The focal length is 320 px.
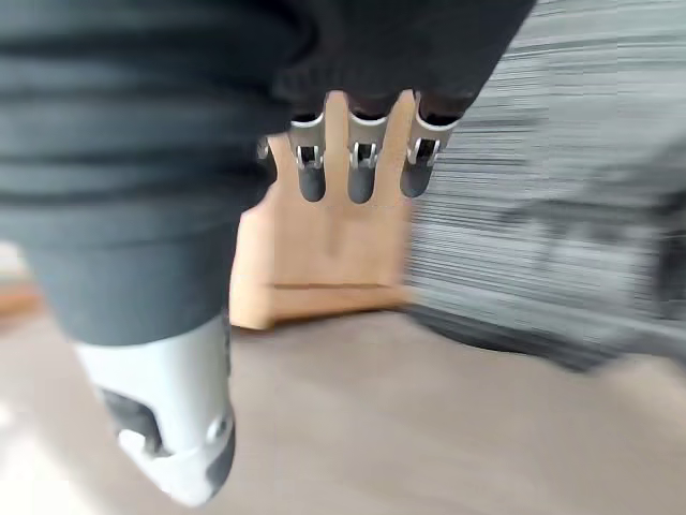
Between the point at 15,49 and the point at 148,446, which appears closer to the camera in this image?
the point at 15,49

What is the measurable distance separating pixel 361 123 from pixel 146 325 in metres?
0.13

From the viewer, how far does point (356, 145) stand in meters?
0.16

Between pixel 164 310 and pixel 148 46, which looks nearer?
pixel 148 46

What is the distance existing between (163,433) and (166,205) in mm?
52

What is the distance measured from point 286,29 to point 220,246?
0.04 m

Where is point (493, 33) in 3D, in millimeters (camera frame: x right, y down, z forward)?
(29, -43, 59)

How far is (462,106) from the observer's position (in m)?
0.10

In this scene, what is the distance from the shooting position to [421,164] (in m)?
0.16

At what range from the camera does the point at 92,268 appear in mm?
50

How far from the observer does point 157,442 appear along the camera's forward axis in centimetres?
7.0

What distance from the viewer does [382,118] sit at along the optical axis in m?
0.15

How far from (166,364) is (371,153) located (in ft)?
0.46

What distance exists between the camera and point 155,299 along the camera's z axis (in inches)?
2.18

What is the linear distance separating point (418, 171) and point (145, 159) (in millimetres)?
146

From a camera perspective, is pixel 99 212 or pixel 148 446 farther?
pixel 148 446

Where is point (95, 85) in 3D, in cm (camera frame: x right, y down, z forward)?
(-2.7, -2.1, 3.7)

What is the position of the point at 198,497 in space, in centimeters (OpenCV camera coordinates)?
(-3.3, 5.6, 8.0)

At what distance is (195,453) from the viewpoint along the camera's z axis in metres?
0.07

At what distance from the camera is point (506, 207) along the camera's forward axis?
0.66m

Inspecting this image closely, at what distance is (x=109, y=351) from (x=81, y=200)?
30 millimetres
